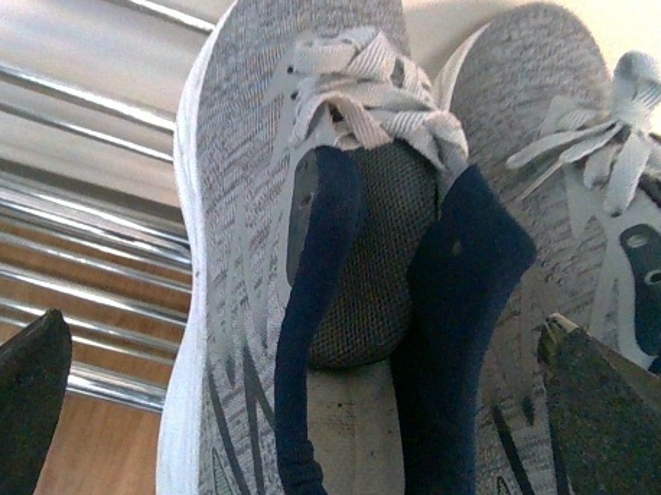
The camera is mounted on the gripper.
left or right to line up w/ the grey knit sneaker at <563, 146>? Tell me briefly.
Answer:
Right.
Along the approach vector, what's the offset from the TCP to the grey knit sneaker at <563, 146>? Tell me briefly.
Answer:
0.109 metres ahead.
